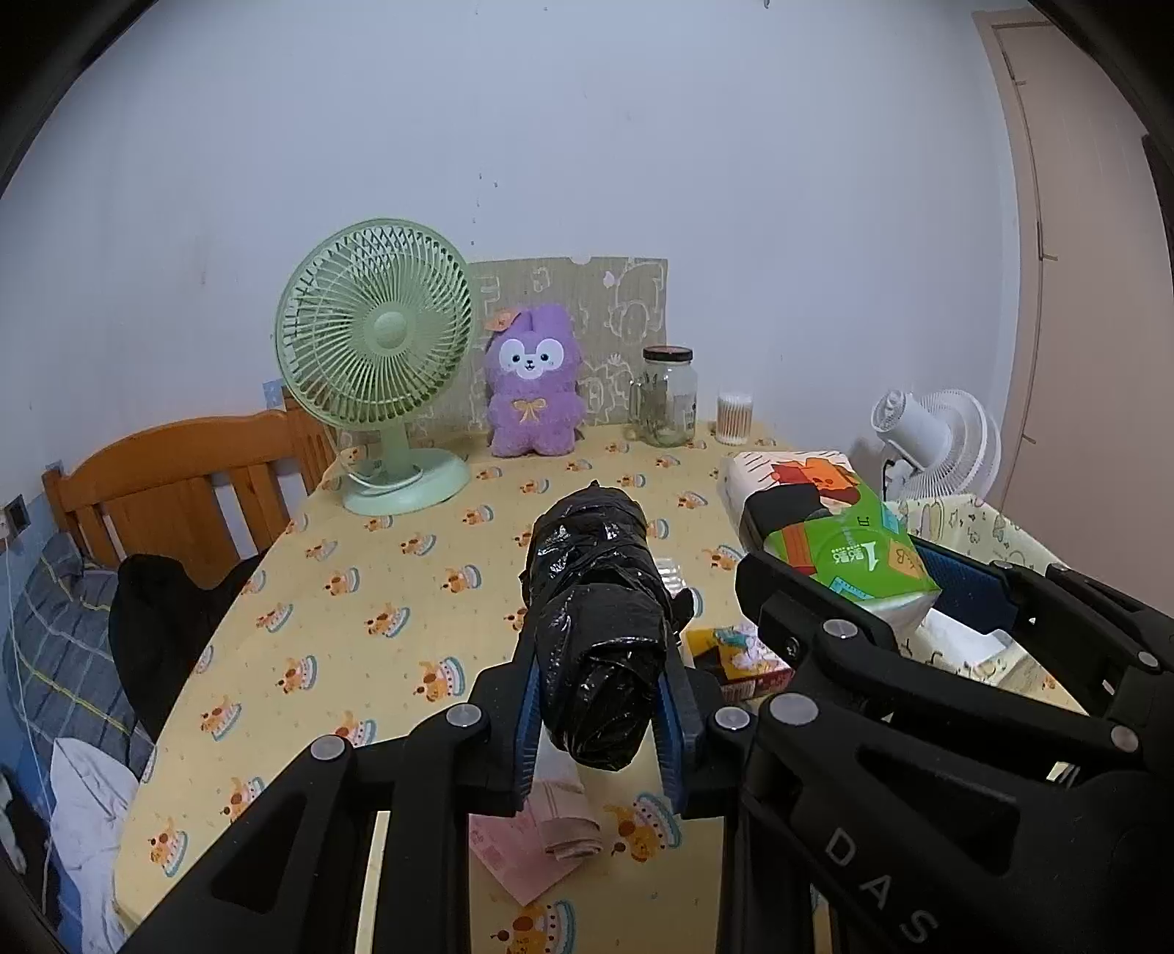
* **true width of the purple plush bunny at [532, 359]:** 12 cm
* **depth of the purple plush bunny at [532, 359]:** 60 cm
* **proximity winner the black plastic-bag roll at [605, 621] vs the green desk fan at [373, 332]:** the black plastic-bag roll
